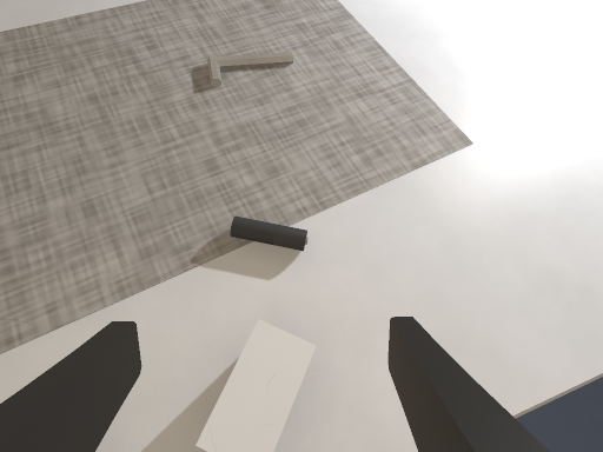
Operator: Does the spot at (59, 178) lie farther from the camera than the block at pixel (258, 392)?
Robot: Yes.
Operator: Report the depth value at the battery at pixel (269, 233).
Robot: 249 mm.
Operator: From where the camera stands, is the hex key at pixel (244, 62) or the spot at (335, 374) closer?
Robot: The spot at (335, 374).
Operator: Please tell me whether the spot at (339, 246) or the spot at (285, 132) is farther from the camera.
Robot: The spot at (285, 132).
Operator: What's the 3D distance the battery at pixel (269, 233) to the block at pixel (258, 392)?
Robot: 102 mm.
